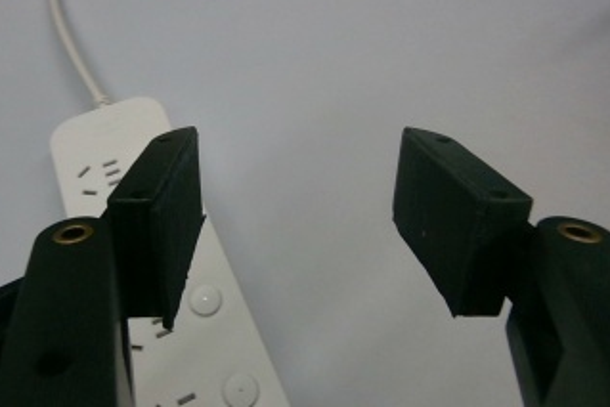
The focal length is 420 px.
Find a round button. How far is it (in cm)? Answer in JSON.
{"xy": [238, 390], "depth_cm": 17.9}
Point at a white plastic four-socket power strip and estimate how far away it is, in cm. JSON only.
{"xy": [199, 364], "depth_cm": 18.4}
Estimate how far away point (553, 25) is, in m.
0.329
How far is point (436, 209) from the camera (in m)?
0.088
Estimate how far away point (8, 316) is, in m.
0.070
